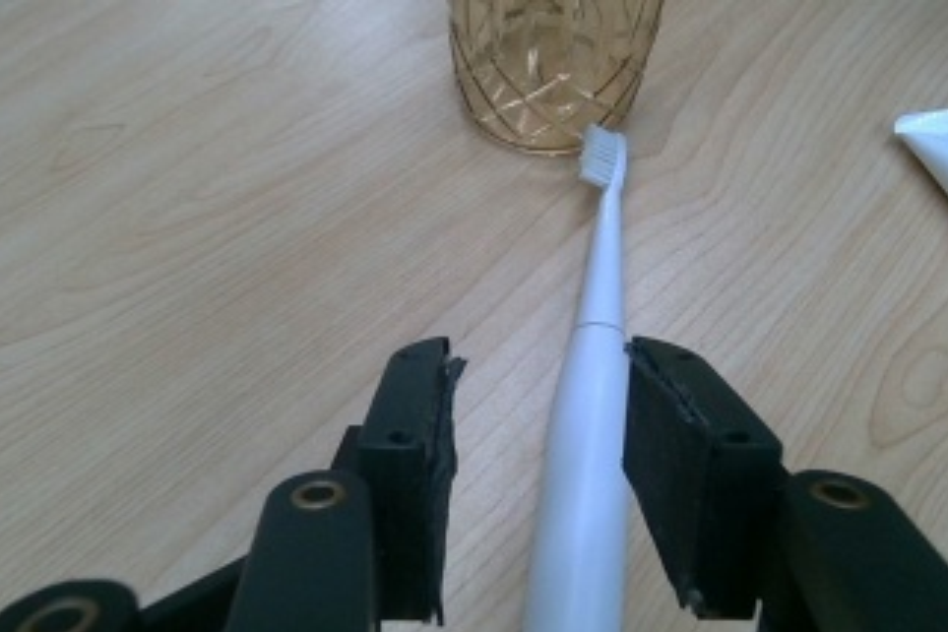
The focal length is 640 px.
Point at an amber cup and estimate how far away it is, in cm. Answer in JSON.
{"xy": [553, 69], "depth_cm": 21.6}
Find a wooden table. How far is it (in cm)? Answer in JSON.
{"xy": [113, 222], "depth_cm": 23.2}
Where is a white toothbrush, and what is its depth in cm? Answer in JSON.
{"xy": [580, 488], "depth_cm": 17.7}
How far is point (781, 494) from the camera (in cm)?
7.2
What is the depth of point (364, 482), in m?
0.075
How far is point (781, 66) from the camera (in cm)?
26.1
